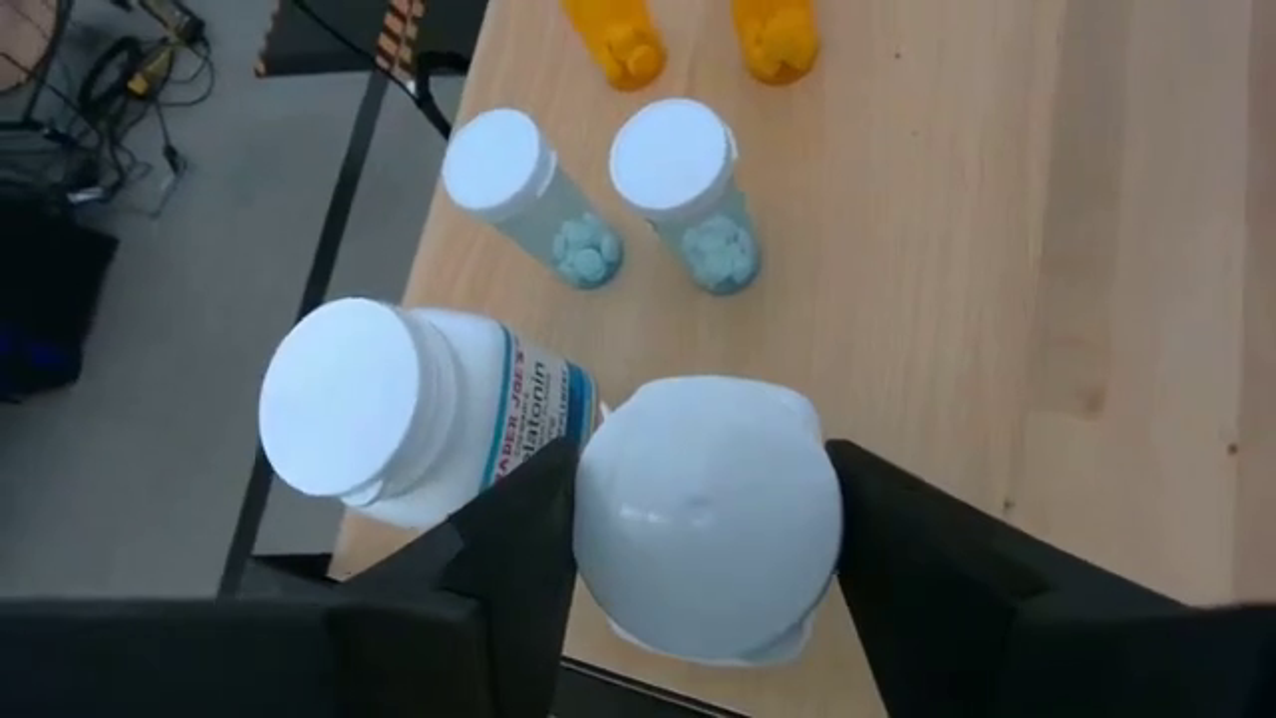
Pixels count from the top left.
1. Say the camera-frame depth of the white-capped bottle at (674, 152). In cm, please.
Depth: 13.6 cm.
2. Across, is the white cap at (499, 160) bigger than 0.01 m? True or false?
True
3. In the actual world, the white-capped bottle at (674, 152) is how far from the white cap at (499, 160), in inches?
1.7 in or so.
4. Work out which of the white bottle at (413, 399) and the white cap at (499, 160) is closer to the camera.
Pretty sure it's the white bottle.
